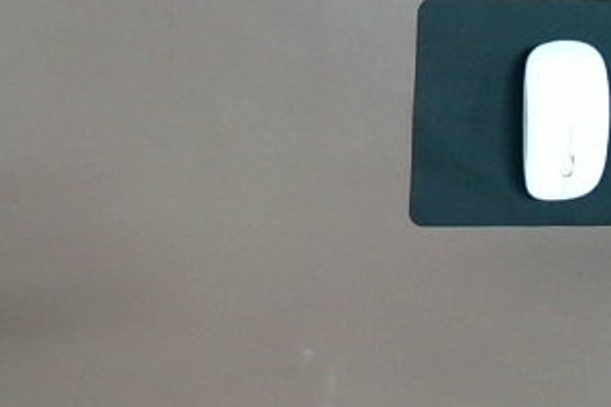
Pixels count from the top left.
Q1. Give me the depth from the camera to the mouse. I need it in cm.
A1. approx. 53.5 cm

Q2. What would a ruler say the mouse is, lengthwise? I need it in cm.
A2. approx. 11.0 cm

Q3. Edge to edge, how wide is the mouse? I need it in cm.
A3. approx. 5.8 cm

